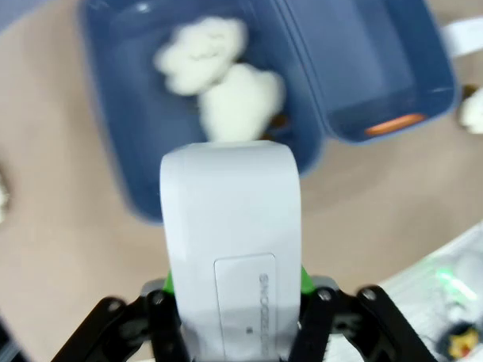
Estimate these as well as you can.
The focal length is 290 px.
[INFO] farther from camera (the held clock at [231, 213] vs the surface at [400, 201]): surface at [400, 201]
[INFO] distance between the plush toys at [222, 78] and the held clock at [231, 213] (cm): 25
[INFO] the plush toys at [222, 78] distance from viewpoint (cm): 31
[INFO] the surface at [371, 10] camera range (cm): 35
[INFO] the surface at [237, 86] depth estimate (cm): 31
